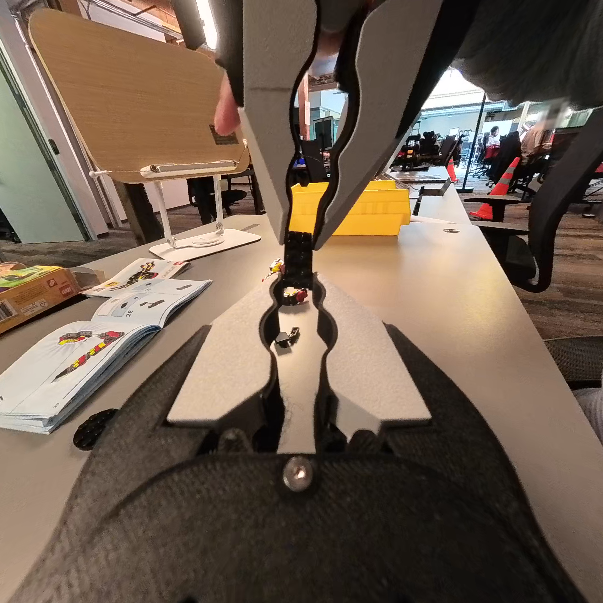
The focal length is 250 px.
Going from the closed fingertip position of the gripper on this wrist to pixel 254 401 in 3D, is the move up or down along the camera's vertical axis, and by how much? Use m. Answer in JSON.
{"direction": "down", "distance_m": 0.042}

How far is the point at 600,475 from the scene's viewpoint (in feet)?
0.497

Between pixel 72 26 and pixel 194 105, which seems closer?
pixel 72 26

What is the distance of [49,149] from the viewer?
299.5cm

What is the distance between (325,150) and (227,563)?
3400 millimetres

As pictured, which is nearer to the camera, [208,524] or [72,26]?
[208,524]

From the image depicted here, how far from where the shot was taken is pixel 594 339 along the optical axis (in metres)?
0.413

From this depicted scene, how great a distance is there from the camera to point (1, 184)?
319.2cm

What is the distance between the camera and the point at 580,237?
2.667 m

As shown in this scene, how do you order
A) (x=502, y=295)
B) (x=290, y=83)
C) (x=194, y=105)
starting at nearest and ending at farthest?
(x=290, y=83) → (x=502, y=295) → (x=194, y=105)

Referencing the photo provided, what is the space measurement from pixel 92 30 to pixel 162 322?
48.7 cm

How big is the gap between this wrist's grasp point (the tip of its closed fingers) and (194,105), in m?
0.588

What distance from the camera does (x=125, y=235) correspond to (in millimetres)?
3708

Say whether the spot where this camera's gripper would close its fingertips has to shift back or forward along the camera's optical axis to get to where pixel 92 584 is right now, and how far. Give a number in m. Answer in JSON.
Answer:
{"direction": "back", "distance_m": 0.114}

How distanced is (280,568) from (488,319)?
0.338 metres

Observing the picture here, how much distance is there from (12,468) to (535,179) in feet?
19.637

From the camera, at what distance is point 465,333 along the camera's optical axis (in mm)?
274

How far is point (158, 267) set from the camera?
45.9 cm

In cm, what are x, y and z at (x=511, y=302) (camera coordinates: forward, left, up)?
(32.2, -26.8, -0.2)

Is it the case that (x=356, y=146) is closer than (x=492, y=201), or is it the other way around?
(x=356, y=146)

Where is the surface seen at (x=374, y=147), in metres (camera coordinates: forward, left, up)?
(0.109, -0.032, 0.066)

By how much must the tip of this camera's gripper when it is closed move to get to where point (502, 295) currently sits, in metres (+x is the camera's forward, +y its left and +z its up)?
(0.187, -0.270, -0.007)

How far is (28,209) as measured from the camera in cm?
334.6

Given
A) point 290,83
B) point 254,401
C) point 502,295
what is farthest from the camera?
point 502,295

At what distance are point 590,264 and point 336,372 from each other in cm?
313.1

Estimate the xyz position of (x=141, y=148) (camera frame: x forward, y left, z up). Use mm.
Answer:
(449, 284, 272)

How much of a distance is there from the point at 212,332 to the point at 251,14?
0.108m
